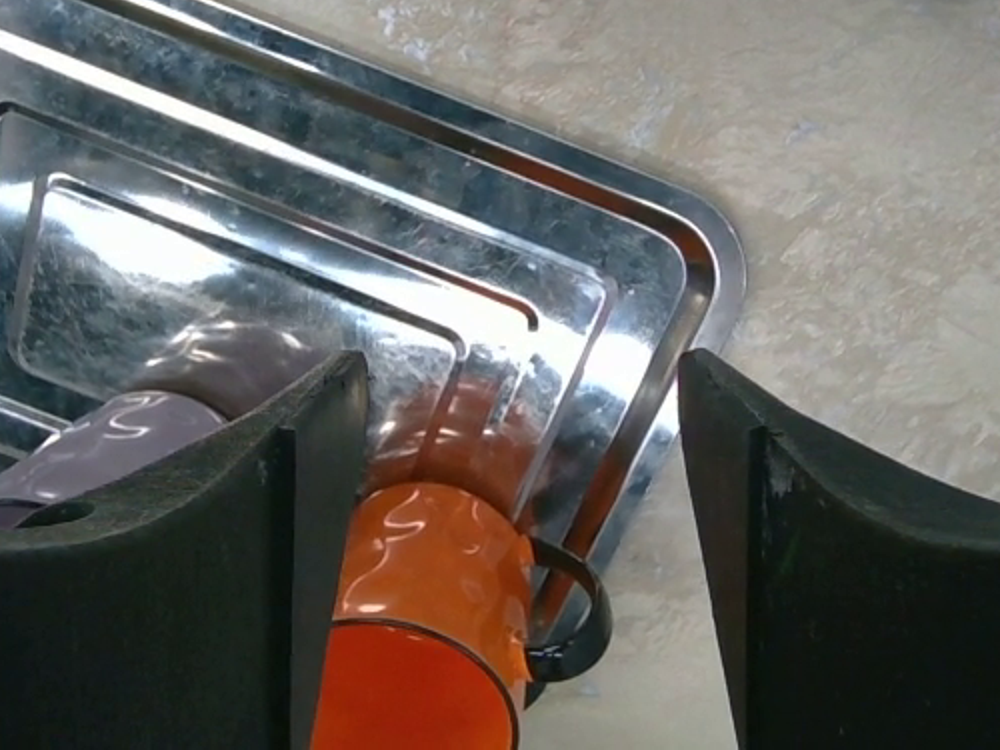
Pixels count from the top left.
Input: If the image were mistakenly rotated a full 360 degrees, which side of centre would the steel tray located at 121,165 land on, left or right?
Output: left
Input: Suppose the image were accidentally flipped left-to-right. On which side of centre would the steel tray located at 121,165 then be, left or right?
Output: right
